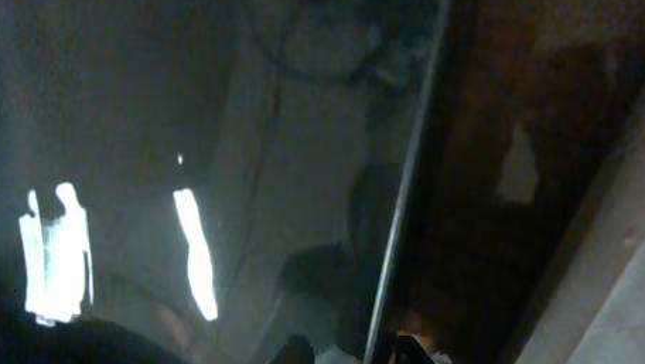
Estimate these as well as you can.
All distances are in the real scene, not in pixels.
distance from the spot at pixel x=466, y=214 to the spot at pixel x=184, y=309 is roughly 9 centimetres
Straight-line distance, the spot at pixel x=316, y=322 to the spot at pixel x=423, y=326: 3 centimetres.
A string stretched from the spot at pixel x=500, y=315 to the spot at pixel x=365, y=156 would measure 5 centimetres.
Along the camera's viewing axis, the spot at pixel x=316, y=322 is 12 centimetres out.
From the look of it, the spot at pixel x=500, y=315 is 10 centimetres from the camera.
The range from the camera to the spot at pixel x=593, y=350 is 9 centimetres.
